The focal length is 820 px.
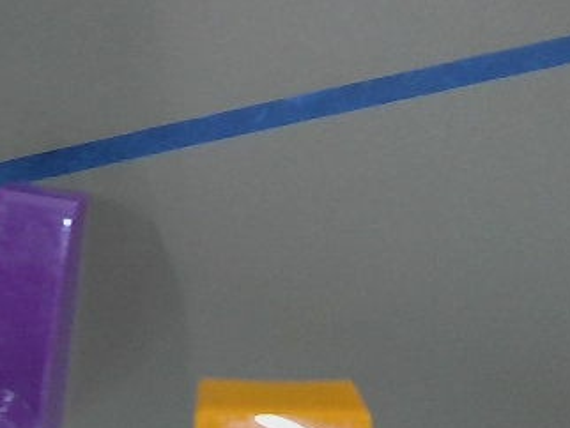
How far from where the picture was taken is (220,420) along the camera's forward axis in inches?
5.47

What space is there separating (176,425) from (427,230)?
4.77 inches

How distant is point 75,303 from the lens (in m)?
0.307

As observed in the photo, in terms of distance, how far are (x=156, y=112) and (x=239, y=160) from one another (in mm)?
36

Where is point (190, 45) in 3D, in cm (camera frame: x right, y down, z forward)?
(-3.5, -6.2, 29.4)

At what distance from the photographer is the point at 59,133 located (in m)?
0.298

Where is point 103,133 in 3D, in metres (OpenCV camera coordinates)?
(-0.067, -0.030, 0.299)

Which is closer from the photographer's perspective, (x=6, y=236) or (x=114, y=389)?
(x=6, y=236)

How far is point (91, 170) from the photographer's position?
11.85 inches

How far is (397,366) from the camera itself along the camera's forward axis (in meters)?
0.317

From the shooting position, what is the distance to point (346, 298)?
312 mm

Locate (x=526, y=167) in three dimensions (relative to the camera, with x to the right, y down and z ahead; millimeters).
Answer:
(87, -17, 305)

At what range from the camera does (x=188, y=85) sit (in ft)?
0.974

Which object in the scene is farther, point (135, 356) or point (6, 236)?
point (135, 356)

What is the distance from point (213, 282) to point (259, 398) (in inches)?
6.58

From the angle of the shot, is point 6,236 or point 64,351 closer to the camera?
point 6,236

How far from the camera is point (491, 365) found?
317 millimetres

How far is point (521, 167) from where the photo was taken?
305 millimetres

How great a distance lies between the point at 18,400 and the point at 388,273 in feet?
0.457

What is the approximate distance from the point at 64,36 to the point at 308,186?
0.106 metres

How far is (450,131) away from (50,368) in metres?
0.164
